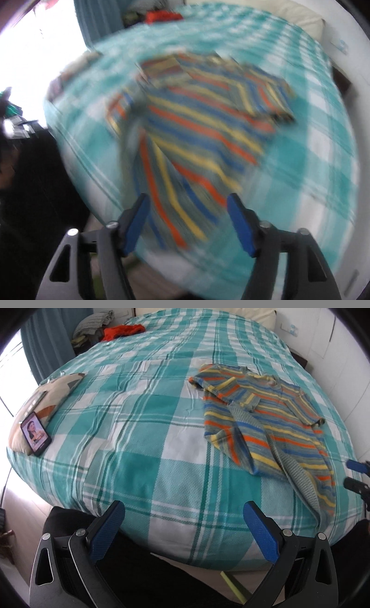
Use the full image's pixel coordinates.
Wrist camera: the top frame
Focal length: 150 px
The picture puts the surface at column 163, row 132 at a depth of 27.1 centimeters.
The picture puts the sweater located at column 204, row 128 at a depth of 26.6 centimeters.
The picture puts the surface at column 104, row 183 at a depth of 23.6 centimeters.
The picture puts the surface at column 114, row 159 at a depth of 25.3 centimeters.
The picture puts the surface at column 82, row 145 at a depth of 28.8 centimeters.
